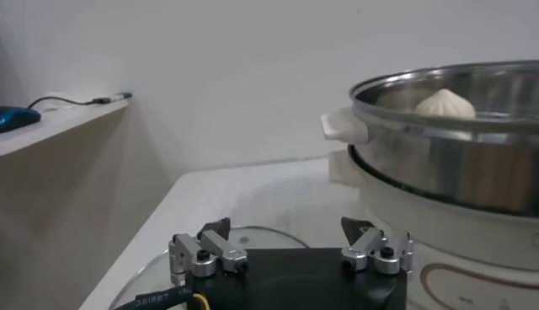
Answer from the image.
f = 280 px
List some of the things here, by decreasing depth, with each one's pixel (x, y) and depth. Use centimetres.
- black usb cable: [121, 96]; 64.3 cm
- blue computer mouse: [11, 118]; 44.7 cm
- clear glass lid: [155, 276]; 39.9 cm
- white steamed bun: [445, 102]; 35.8 cm
- white electric steamer pot: [461, 191]; 21.6 cm
- stainless steel steamer basket: [489, 162]; 19.7 cm

